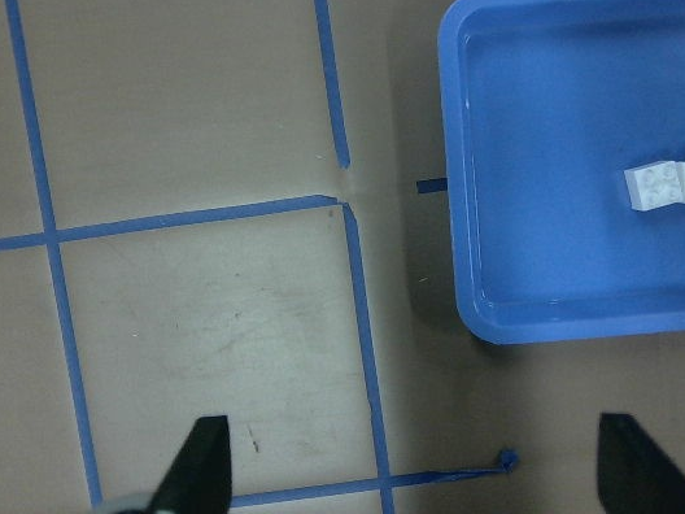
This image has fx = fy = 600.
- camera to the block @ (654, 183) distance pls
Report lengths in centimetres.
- It's 45.8 centimetres away.
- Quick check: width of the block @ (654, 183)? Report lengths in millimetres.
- That'd be about 37 millimetres.
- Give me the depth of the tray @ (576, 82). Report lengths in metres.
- It's 0.472 metres away.
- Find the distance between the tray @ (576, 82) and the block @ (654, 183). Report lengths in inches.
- Roughly 3.9 inches in a straight line.
